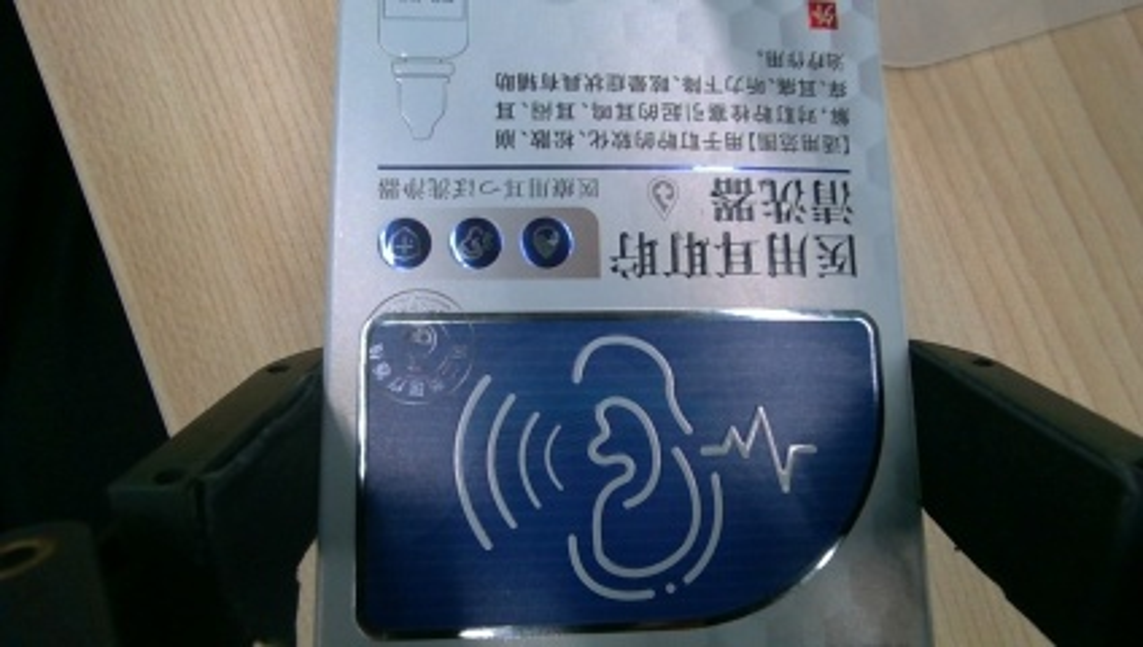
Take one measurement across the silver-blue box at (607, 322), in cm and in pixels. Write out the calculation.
True size ~ 7.8 cm
Edges: (330, 322), (901, 322)
Size in the image = 901 - 330 = 571 px
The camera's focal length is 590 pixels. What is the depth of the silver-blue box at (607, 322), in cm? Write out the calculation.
Distance = focal length * true size / size in the image = 590 * 7.8 / 571 = 8.1 cm
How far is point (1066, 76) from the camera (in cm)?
13.5
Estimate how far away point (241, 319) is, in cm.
12.1
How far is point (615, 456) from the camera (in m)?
0.075
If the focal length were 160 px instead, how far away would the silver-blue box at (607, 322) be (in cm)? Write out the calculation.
Distance = focal length * true size / size in the image = 160 * 7.8 / 571 = 2.2 cm
